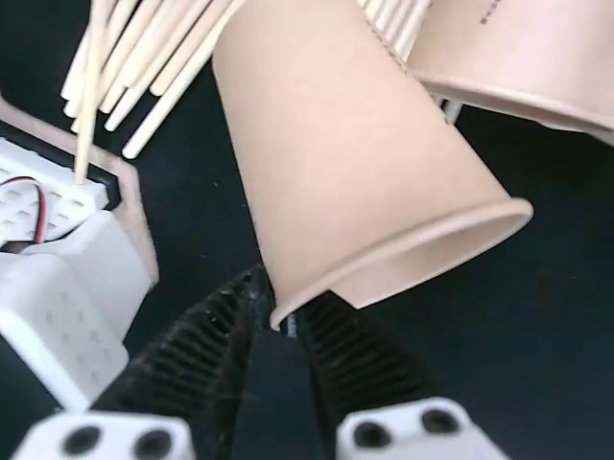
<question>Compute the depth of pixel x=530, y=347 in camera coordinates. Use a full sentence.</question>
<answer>Pixel x=530, y=347 is at a depth of 257 mm.</answer>
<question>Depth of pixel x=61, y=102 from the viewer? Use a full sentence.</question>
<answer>From the viewpoint of this photo, pixel x=61, y=102 is 187 mm away.</answer>
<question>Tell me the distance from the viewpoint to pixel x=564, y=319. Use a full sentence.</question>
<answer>The distance from the camera to pixel x=564, y=319 is 249 mm.</answer>
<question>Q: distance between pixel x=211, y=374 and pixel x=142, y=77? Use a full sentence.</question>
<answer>The real-world distance between pixel x=211, y=374 and pixel x=142, y=77 is approximately 134 mm.</answer>
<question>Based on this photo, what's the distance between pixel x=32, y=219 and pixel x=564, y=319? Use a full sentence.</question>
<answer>distance from pixel x=32, y=219 to pixel x=564, y=319 is roughly 284 mm</answer>
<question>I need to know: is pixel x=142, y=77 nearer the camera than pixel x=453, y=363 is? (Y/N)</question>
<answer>Y</answer>
